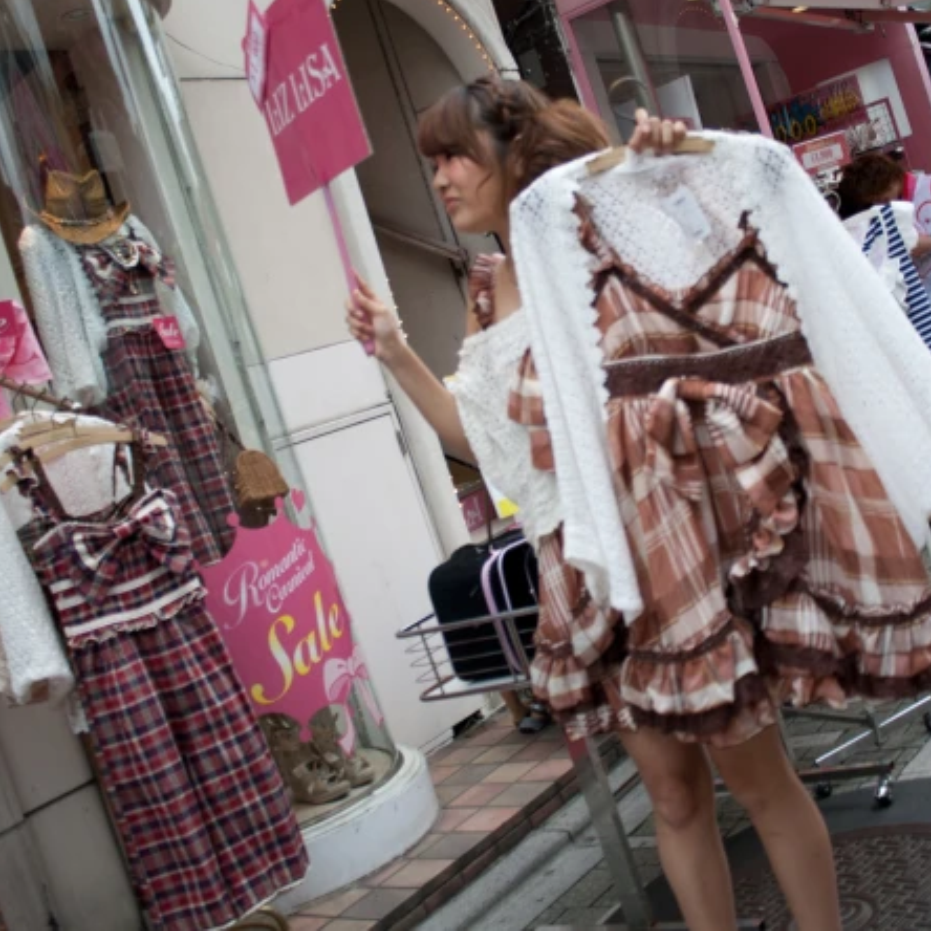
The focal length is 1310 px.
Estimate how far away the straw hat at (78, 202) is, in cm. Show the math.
Opposite edges: (39, 211), (130, 210)
Real span ≈ 31.1 cm
Span in pixels = √((130 − 39)² + (211 − 210)²) = 91 px
Distance = focal length × real span / span in pixels = 1310 × 31.1 / 91 = 447.7 cm
